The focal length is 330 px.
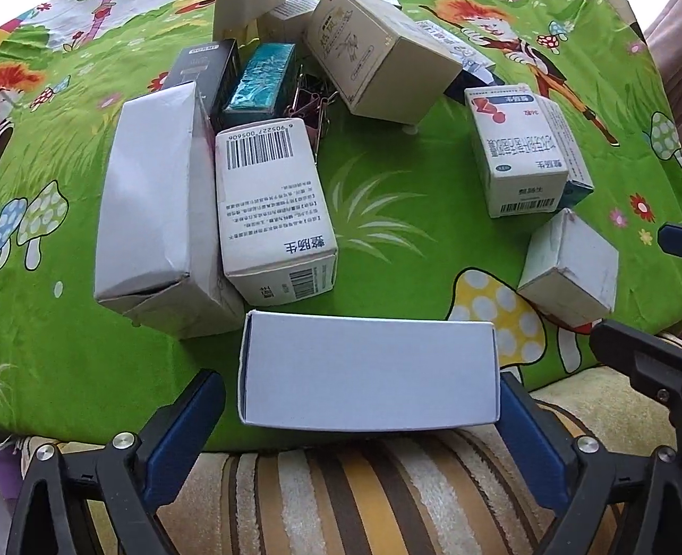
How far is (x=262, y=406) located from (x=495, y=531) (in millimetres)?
86

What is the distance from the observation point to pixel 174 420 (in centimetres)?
8.0

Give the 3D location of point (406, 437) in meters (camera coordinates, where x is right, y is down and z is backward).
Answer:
(0.027, 0.068, -0.126)

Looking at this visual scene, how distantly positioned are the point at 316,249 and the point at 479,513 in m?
0.106

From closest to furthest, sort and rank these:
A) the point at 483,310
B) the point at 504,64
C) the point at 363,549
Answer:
the point at 363,549
the point at 483,310
the point at 504,64

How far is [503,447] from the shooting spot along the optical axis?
0.105 meters

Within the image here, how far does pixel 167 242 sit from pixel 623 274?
0.251 meters

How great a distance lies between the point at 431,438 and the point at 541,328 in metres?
0.082

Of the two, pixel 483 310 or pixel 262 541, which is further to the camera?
pixel 483 310

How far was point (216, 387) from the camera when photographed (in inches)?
4.30

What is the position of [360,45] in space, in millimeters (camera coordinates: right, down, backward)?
(9, -121, -139)

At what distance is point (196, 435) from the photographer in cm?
8.8

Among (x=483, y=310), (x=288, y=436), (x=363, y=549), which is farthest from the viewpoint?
(x=483, y=310)

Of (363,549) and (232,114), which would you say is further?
(232,114)

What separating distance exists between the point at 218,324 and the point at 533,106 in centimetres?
18.8

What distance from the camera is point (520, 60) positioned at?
23.6 centimetres

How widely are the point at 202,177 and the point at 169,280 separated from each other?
43 mm

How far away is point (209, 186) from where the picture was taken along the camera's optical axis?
0.109 meters

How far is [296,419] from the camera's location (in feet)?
0.296

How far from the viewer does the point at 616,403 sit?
0.106 metres

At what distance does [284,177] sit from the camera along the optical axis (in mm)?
119

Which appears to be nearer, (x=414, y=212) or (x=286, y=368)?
(x=286, y=368)

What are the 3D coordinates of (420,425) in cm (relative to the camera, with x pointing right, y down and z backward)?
(2.4, 4.6, -9.2)
